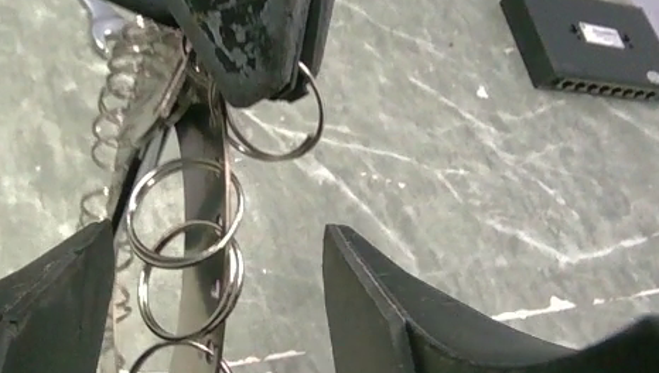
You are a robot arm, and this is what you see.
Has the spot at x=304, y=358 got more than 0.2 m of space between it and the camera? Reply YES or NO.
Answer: YES
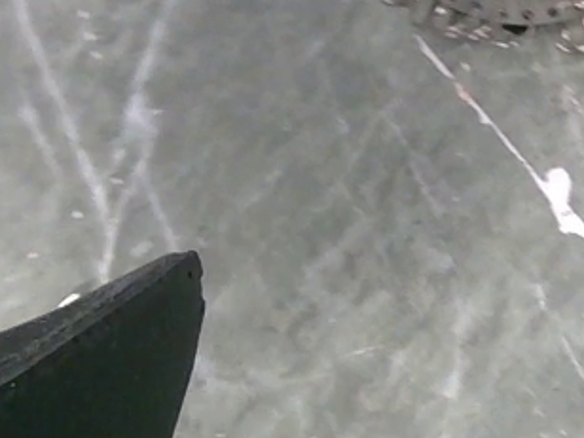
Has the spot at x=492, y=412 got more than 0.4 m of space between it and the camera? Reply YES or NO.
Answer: NO
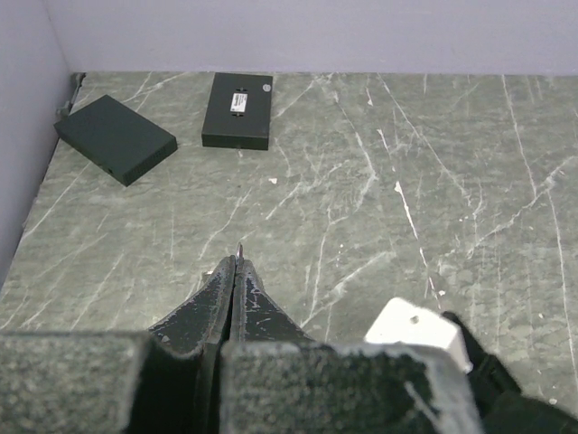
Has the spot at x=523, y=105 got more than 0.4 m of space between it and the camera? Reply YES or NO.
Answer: YES
